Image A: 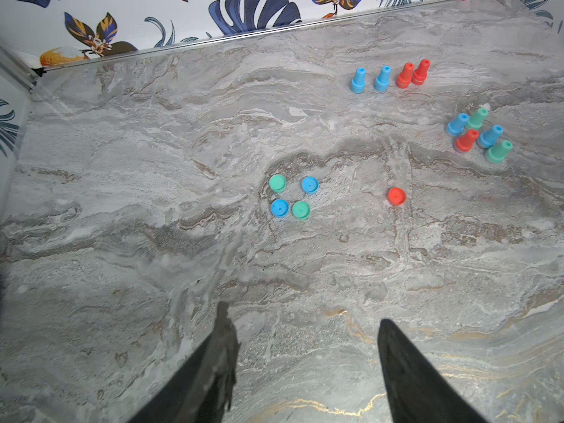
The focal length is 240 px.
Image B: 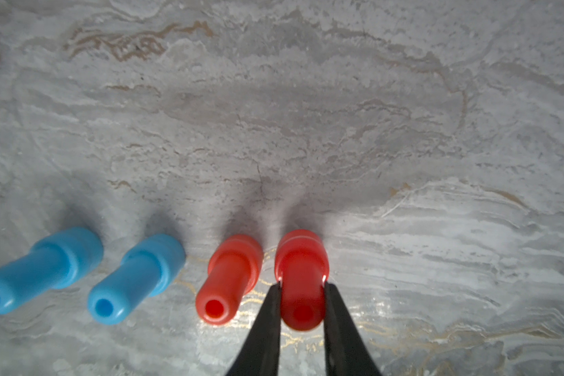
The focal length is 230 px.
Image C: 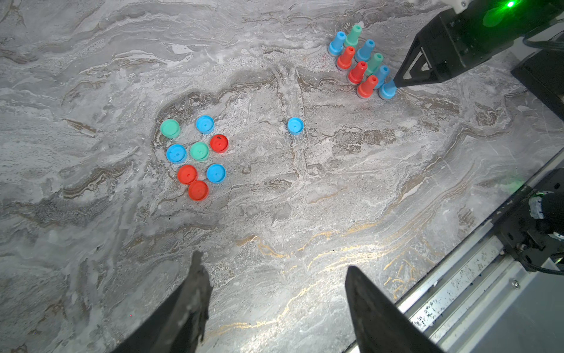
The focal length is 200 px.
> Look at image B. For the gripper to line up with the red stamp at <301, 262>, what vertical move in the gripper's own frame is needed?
Up 1.1cm.
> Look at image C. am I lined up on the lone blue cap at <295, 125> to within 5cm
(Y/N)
Y.
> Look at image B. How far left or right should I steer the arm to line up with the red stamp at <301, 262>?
Left 0.2cm.
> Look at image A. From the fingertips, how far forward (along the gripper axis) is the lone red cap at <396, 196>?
26.3cm.
